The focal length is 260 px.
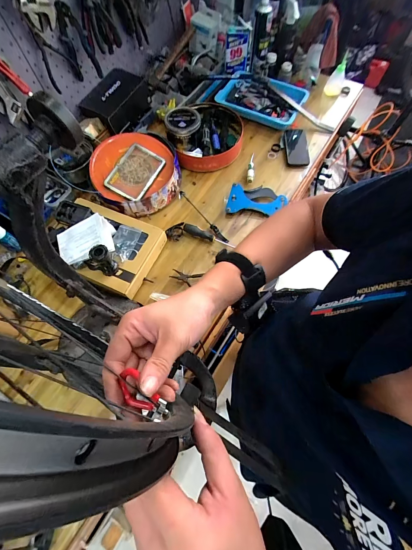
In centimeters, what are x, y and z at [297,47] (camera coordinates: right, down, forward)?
(40.9, -101.8, 115.7)

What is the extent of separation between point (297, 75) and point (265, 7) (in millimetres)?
327

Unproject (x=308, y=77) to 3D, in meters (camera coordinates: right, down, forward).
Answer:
(0.479, -0.920, 1.204)

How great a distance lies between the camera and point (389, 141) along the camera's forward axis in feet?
6.167

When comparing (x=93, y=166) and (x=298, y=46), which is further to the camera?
(x=298, y=46)

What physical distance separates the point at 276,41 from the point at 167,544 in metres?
1.573

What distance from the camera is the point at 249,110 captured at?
1018 mm

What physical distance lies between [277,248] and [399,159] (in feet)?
8.266

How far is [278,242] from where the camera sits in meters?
0.350

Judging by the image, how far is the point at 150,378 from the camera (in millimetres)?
218

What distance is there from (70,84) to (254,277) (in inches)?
37.09

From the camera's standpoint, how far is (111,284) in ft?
2.316

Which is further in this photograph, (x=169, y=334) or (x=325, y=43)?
(x=325, y=43)

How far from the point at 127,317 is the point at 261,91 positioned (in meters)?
1.180

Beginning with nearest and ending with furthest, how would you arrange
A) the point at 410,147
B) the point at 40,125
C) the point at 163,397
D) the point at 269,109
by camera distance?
the point at 163,397, the point at 40,125, the point at 269,109, the point at 410,147

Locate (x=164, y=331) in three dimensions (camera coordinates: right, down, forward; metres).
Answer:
(-0.039, 0.054, 0.247)

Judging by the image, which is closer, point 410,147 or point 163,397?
point 163,397

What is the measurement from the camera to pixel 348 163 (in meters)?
2.113

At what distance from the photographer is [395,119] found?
5.935 ft

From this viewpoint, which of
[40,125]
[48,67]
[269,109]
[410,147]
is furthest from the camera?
[410,147]

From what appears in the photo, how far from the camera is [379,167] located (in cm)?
189.1

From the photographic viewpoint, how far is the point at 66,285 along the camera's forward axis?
0.404 meters

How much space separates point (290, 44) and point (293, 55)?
0.144ft
